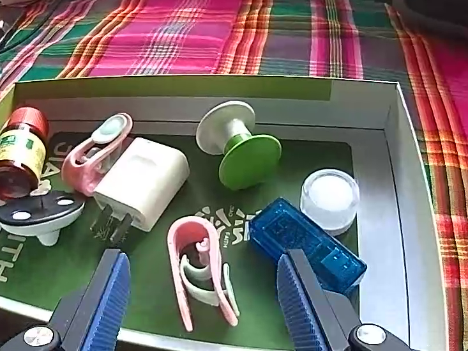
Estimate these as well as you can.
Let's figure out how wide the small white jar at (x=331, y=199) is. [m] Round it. 0.03 metres.
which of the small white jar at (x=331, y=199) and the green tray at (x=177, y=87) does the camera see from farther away The green tray.
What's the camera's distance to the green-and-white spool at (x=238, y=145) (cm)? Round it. 18 centimetres.
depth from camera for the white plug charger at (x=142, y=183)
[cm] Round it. 18 centimetres.
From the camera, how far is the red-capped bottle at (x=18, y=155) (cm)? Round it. 20 centimetres.
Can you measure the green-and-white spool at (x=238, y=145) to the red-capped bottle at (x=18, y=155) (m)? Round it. 0.12 metres.
